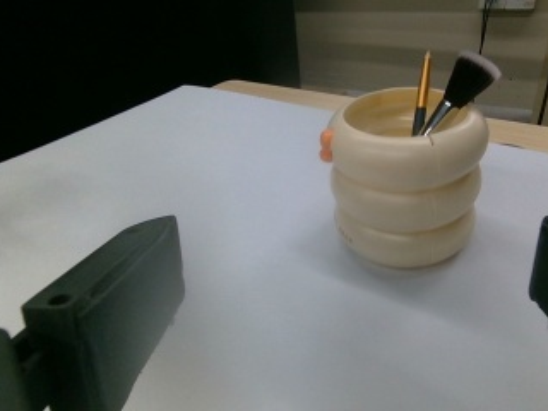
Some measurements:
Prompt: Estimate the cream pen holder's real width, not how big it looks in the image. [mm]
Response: 92 mm

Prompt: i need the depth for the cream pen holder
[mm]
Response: 209 mm

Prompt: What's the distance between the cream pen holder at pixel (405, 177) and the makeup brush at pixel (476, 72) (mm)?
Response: 77 mm

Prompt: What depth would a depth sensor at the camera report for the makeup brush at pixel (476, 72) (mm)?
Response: 217 mm

